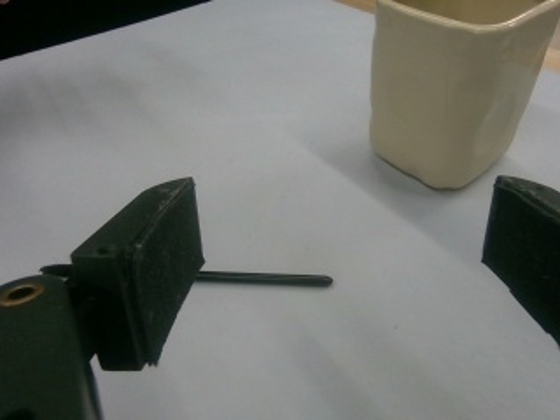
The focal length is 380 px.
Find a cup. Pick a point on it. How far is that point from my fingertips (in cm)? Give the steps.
Where the fingertips would meet: pixel (346, 232), depth ≈ 11.2 cm
Cup: pixel (459, 48), depth ≈ 18.5 cm
Ahead = object depth - fingertip depth = 18.5 - 11.2 = 7.3 cm
Right of the fingertips ≈ 6.1 cm
Down from the fingertips ≈ -8.5 cm
Total distance = sqrt(ahead^2 + right^2 + down^2) = sqrt(7.3^2 + 6.1^2 + (-8.5)^2) = 12.8 cm
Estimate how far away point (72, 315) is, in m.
0.060
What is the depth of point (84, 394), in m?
0.047
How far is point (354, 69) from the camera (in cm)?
38.6
